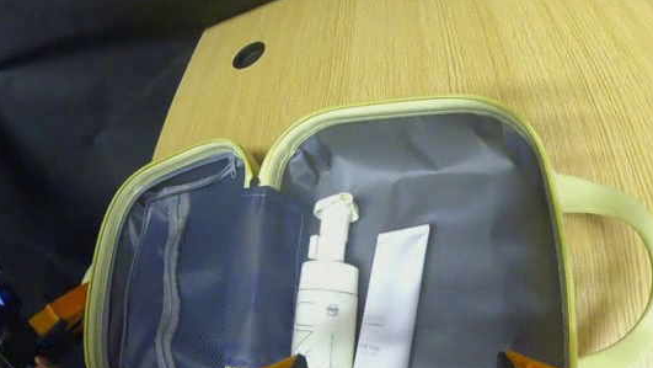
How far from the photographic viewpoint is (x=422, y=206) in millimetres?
318

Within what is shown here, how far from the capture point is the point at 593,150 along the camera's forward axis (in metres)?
0.281

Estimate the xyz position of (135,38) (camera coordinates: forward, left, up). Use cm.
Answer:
(59.9, 34.7, 28.7)

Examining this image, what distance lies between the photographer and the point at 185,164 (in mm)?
412

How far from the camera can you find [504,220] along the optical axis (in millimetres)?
271

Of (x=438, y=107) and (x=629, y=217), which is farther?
(x=438, y=107)

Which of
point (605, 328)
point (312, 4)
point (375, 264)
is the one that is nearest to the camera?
point (605, 328)

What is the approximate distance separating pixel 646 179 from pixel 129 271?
1.682 feet

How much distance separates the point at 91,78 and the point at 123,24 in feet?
0.405

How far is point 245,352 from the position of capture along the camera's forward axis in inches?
9.88

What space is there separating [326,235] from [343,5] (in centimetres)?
38.9

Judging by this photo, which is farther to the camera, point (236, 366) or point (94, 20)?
point (94, 20)

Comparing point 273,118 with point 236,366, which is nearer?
point 236,366

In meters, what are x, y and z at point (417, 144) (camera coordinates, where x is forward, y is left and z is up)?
(0.315, -0.074, 0.037)

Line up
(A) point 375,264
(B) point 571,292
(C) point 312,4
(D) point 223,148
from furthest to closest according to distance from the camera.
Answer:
(C) point 312,4, (D) point 223,148, (A) point 375,264, (B) point 571,292

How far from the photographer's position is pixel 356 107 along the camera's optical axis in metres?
0.312

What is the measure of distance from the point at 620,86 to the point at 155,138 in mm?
707

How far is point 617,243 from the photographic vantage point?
0.238 metres

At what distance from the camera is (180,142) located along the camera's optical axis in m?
0.556

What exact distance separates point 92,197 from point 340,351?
59.4 cm

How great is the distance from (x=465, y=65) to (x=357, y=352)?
33.0cm

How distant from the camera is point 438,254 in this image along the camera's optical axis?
0.291 meters

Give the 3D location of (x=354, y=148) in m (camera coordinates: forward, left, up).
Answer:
(0.340, -0.024, 0.035)
